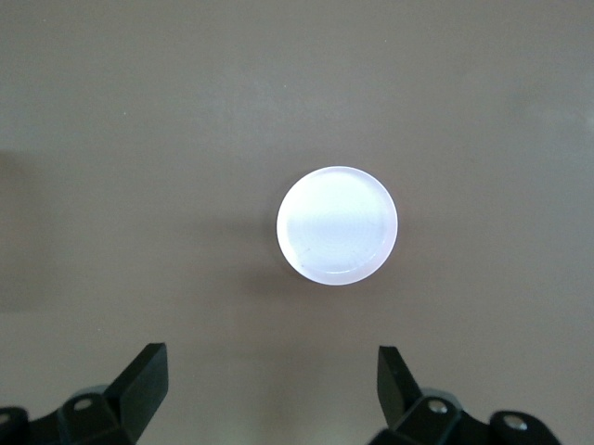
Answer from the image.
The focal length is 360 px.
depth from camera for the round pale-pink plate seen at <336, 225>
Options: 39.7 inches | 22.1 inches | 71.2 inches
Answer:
22.1 inches
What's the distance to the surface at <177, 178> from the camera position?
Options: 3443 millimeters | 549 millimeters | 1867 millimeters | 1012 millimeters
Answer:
549 millimeters
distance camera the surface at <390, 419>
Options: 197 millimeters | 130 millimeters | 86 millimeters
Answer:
130 millimeters
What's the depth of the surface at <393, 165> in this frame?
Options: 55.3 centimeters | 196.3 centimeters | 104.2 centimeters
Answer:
55.3 centimeters
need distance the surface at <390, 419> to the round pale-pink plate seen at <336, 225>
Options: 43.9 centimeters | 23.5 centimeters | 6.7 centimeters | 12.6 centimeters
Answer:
43.9 centimeters
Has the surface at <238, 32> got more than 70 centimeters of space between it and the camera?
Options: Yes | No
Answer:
No
